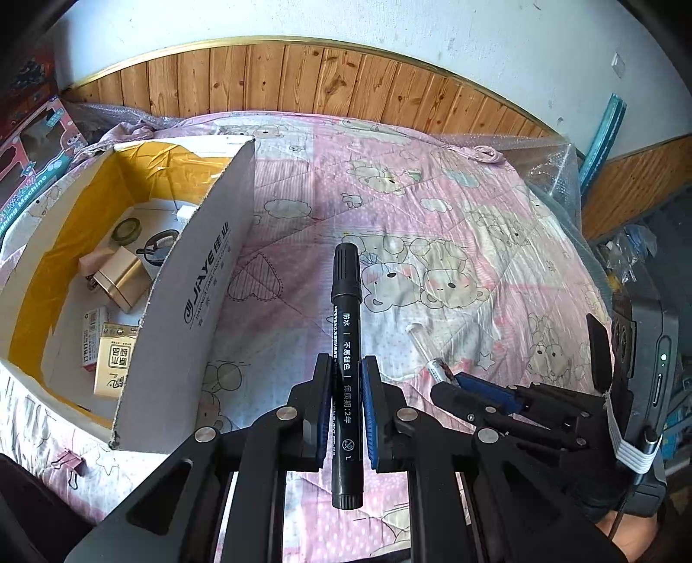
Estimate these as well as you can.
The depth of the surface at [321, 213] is 37.2 centimeters.
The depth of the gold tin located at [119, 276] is 20.0 centimeters.
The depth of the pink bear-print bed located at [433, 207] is 44.4 centimeters.
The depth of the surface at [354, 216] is 38.0 centimeters.
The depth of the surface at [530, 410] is 14.1 centimeters.
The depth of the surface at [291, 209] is 36.5 centimeters.
